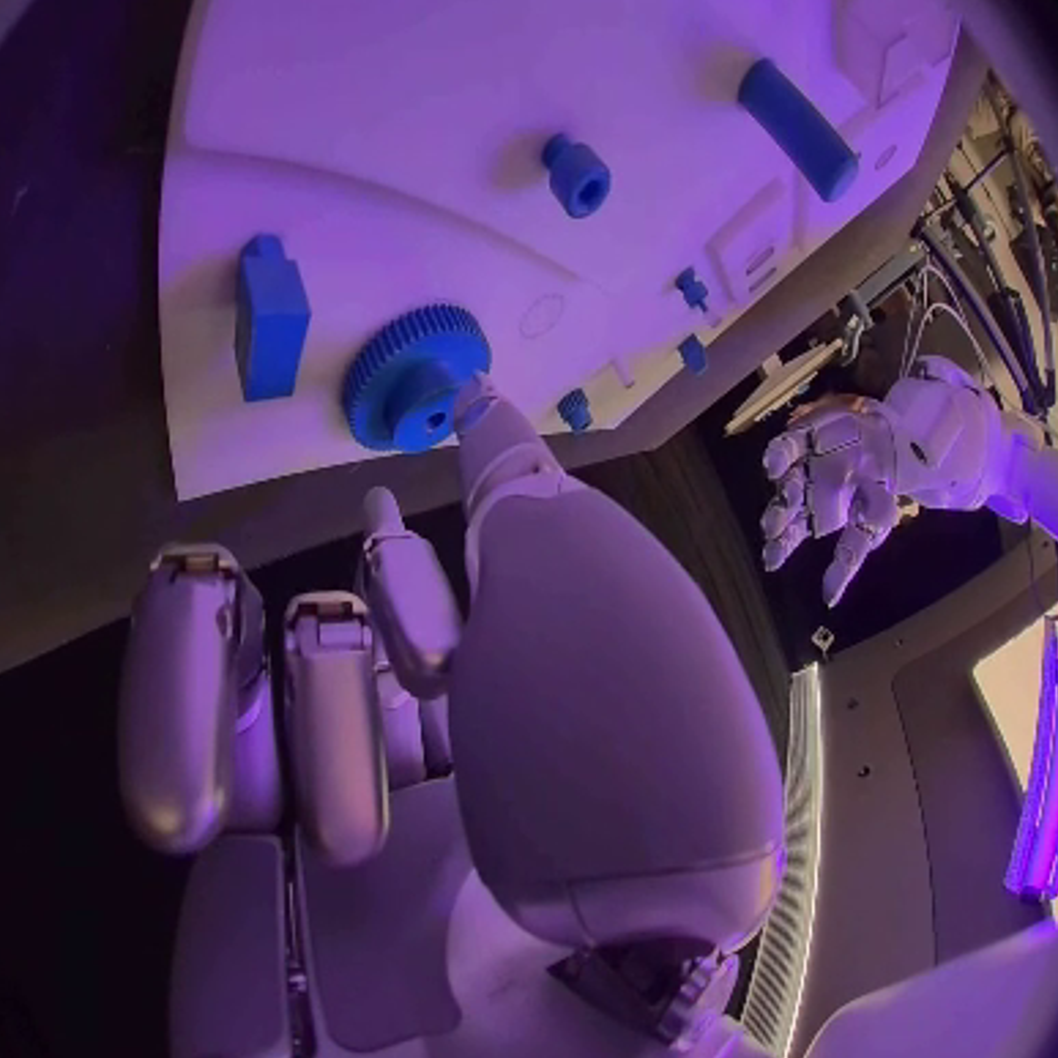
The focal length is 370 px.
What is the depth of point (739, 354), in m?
0.39
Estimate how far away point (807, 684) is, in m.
2.01
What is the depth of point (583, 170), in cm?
6.0
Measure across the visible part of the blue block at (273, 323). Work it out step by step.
Physical size: about 3.1 cm
Endpoints: (273, 236), (273, 397)
Size in the image = 397 - 236 = 161 px
